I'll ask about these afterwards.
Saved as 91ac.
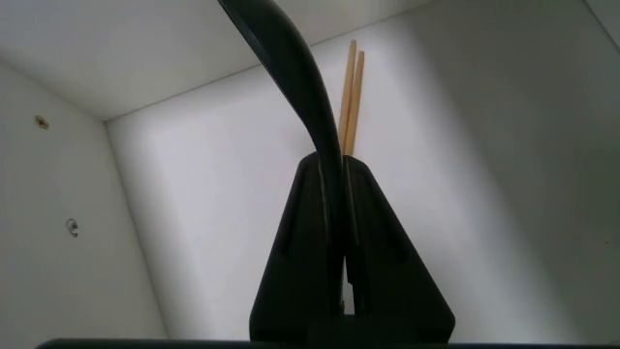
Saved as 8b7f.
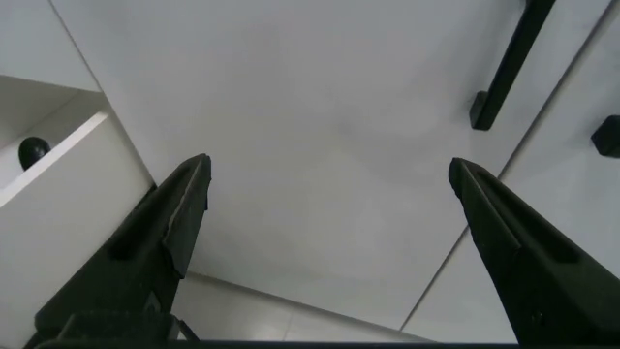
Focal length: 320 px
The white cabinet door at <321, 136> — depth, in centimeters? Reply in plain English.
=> 29.1 centimetres, roughly.
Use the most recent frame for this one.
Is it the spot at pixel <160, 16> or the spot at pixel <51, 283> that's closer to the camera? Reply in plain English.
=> The spot at pixel <160, 16>, it seems.
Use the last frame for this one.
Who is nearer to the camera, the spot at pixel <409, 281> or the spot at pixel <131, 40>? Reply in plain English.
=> The spot at pixel <131, 40> is nearer the lens.
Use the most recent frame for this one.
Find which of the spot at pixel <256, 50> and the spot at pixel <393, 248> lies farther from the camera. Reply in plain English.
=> The more distant is the spot at pixel <393, 248>.
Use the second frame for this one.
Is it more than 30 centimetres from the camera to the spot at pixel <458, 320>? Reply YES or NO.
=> YES
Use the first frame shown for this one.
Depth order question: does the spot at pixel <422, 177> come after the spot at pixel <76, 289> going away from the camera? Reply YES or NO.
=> YES
